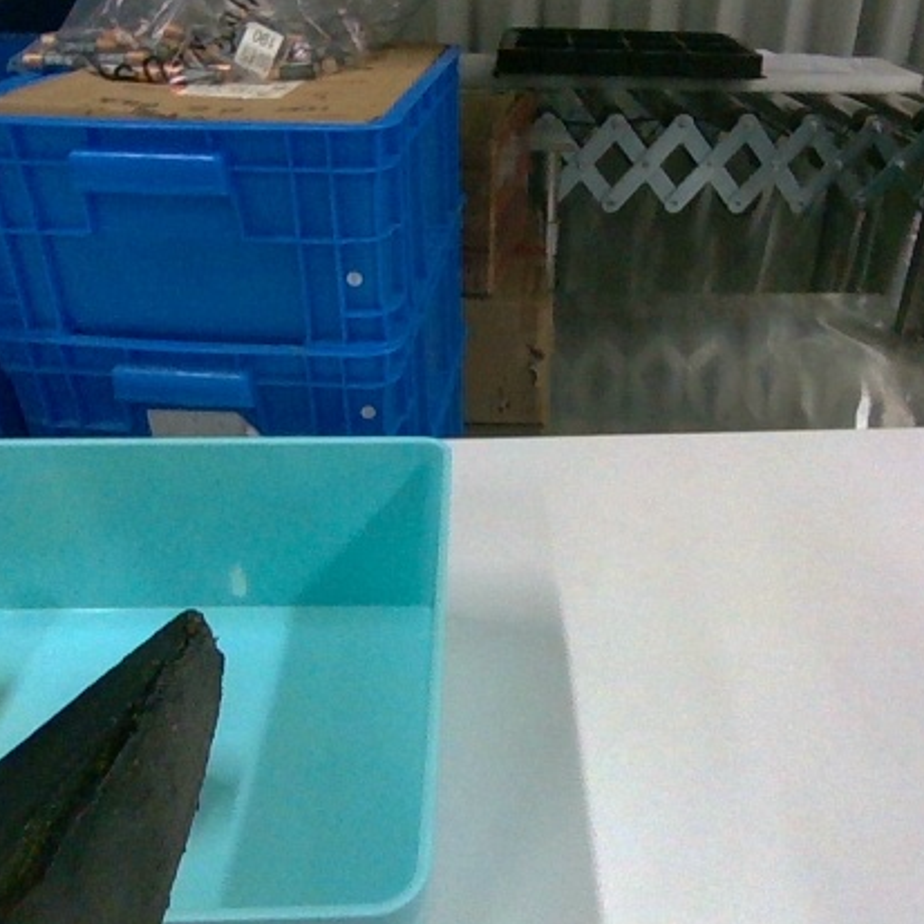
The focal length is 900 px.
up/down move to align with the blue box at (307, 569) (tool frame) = Down 229 mm.
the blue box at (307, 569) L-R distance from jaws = Left 112 mm.
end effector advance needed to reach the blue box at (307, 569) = 279 mm.
